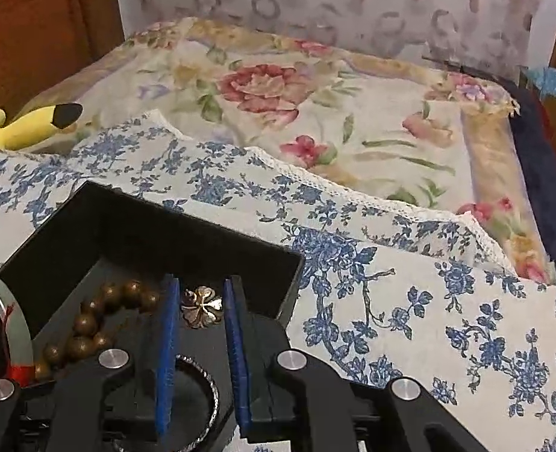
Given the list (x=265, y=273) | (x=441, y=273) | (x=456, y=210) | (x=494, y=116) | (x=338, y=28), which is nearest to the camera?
(x=265, y=273)

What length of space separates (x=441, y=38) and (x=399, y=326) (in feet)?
6.20

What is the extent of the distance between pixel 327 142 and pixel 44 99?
726mm

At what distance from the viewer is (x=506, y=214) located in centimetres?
66.1

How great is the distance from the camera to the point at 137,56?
3.292ft

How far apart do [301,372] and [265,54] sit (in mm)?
1181

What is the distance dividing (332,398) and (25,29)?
1.17 m

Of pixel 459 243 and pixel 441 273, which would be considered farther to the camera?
pixel 459 243

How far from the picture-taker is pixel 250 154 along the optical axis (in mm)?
683

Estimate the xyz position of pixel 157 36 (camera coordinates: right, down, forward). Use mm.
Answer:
(-385, -640, 1086)

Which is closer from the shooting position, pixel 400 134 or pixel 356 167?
pixel 356 167

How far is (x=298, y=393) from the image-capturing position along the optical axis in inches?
2.96

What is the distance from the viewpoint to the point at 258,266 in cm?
17.4

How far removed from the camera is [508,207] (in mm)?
676

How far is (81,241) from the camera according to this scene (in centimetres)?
19.3

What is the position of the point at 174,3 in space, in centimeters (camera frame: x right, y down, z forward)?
(-53.7, -126.6, 178.0)

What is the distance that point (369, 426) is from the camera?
72 mm

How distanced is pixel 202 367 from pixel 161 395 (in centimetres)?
10.5

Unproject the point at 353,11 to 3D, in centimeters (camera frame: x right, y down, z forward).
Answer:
(43.0, -105.8, 163.2)

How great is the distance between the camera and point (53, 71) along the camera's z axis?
3.108ft

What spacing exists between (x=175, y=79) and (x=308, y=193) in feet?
1.88

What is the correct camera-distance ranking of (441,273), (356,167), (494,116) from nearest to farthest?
(441,273)
(356,167)
(494,116)
